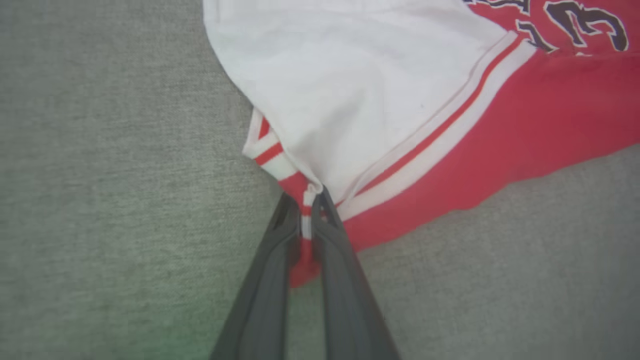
Estimate how far from the lens the folded white sleeve @ column 350, row 80 is. Measure in millimetres.
The depth is 118 mm.
quick q: the spot at pixel column 590, row 194 under 300 mm from the cam? Return a boolean.
True
If you measured straight from the folded white sleeve @ column 350, row 80 to the spot at pixel column 464, row 130 with a ruler, what would you get in millimetres?
They're about 63 mm apart.
Say which is more distant from the camera: the spot at pixel column 143, row 158 or the spot at pixel column 464, row 130.
My answer is the spot at pixel column 464, row 130.
Estimate the camera's range to the spot at pixel column 81, row 37. Measure in millimetres.
The spot at pixel column 81, row 37 sits about 113 mm away.
depth check: the spot at pixel column 336, row 83 beyond the spot at pixel column 565, row 73? Return a boolean.
False
How far back from the lens is the spot at pixel column 194, row 55 in millimetres?
That's 119 mm.
